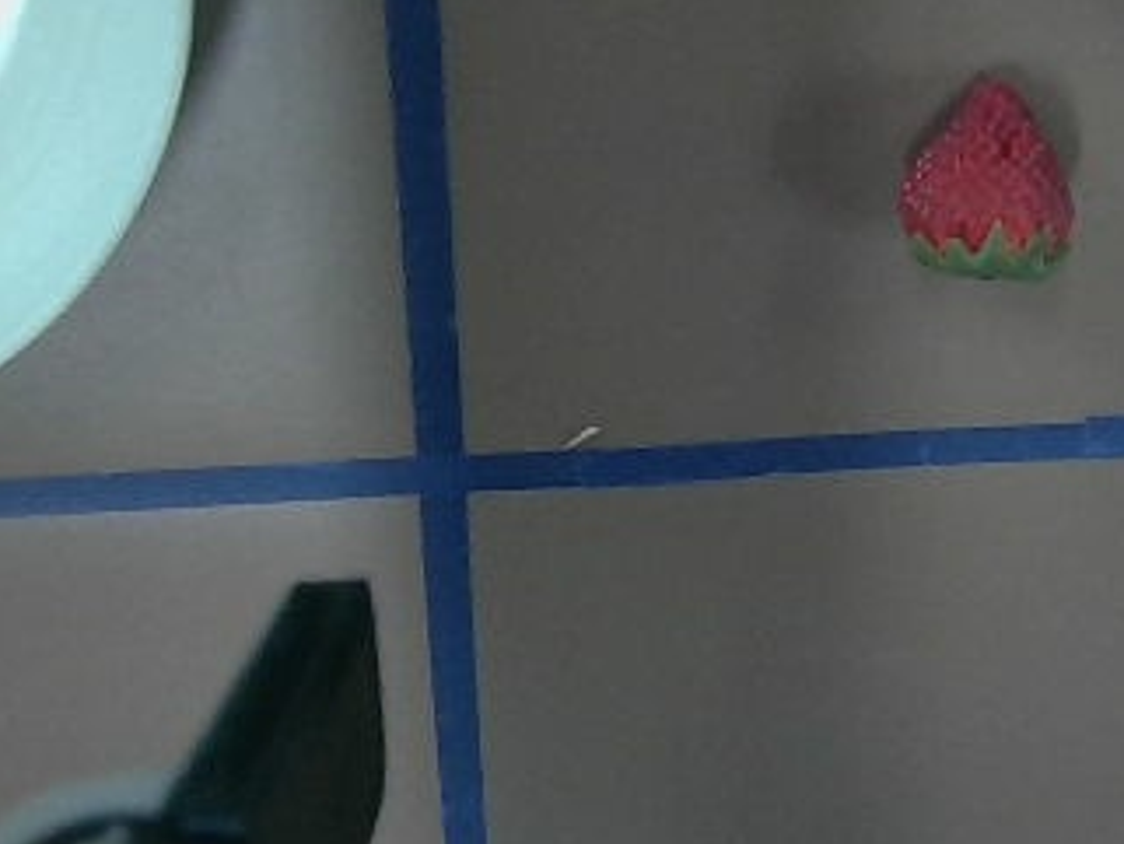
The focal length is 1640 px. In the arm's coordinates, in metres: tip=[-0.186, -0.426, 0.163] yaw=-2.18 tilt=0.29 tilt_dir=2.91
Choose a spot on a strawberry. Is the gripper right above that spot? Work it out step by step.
Strawberry: pixel (982, 194)
Going straight down, the gripper lands at: (733, 27)
Offset right in the picture ≈ 0.042 m
Offset up in the picture ≈ -0.025 m
Picture right, in the arm's axes = (cos(yaw), sin(yaw)) = (cos(-2.18), sin(-2.18)) = (-0.572, -0.820)
Picture up, in the arm's axes = (-sin(yaw), cos(yaw)) = (0.820, -0.572)
Move = offset right × picture right + offset up × picture up = 0.042 × (-0.572, -0.820) + (-0.025) × (0.820, -0.572) = (-0.045, -0.020) m
Goal = tip + move = (-0.186, -0.426) + (-0.045, -0.020) = (-0.231, -0.446) m
Length of the move = √((-0.045)² + (-0.020)²) = 0.049 m
Lined up (within 0.02 m)? 0.049 ≥ 0.02, so no
